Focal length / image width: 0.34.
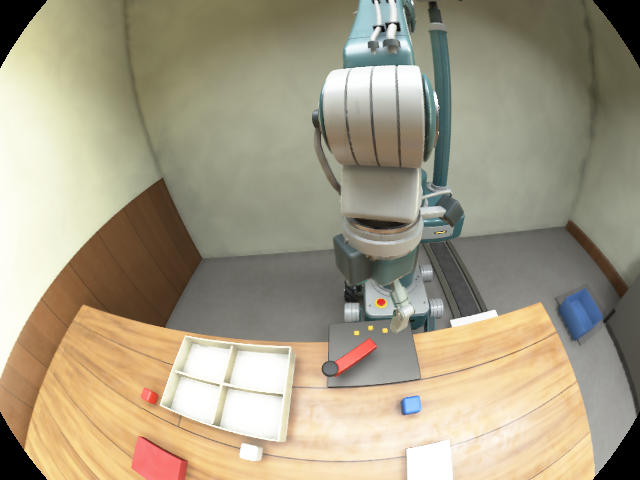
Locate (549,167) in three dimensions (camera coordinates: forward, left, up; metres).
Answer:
(1.125, -2.106, 0.665)

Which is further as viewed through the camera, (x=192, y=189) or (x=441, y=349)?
(x=192, y=189)

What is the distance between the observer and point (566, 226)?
1.387 m

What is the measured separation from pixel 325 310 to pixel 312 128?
1.149 m

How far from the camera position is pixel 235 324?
1.328 m

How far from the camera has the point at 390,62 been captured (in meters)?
0.109

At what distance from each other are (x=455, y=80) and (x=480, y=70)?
238 millimetres

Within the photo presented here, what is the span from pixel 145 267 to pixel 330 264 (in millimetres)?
1427

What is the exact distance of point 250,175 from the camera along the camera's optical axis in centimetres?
144.9

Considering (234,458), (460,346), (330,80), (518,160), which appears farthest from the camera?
(518,160)

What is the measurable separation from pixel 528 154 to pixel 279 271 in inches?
91.56

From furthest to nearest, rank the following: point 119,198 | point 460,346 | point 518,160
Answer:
1. point 518,160
2. point 119,198
3. point 460,346

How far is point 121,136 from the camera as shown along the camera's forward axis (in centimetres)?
96.5

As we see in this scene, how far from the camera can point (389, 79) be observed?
92 millimetres

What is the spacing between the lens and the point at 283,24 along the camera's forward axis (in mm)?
820

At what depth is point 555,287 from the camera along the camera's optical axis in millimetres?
984

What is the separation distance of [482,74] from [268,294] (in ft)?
7.142

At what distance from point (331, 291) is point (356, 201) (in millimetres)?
1367

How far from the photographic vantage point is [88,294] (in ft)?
2.365

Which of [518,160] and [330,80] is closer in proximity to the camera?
[330,80]

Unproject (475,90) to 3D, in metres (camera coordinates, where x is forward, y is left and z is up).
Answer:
(0.946, -1.029, 0.989)

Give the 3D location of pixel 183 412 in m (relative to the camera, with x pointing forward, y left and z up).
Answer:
(0.282, 0.275, -0.348)
